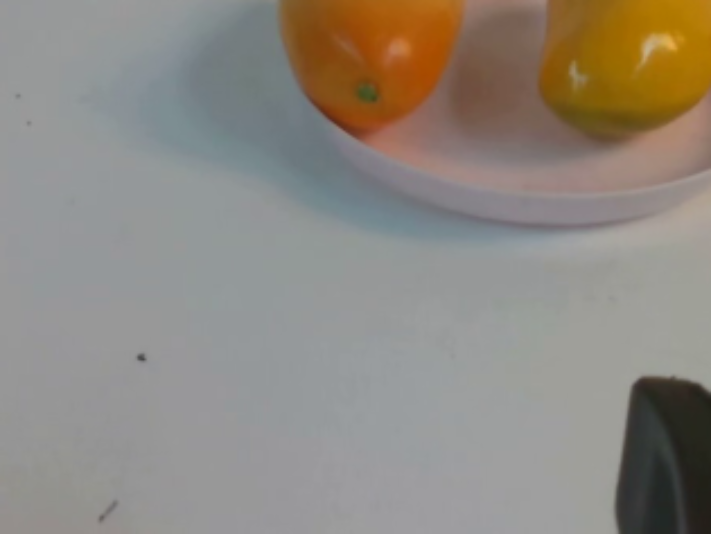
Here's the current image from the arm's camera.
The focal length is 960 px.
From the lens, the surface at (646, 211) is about 32.0 cm away.
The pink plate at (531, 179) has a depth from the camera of 34.4 cm.
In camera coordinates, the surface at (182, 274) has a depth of 30.8 cm.
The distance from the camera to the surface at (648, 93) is 32.8 cm.
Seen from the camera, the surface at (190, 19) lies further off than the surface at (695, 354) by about 13.8 cm.
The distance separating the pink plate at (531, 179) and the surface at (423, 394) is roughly 10.6 cm.
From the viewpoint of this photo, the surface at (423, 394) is 27.5 cm away.
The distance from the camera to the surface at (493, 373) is 28.1 cm.
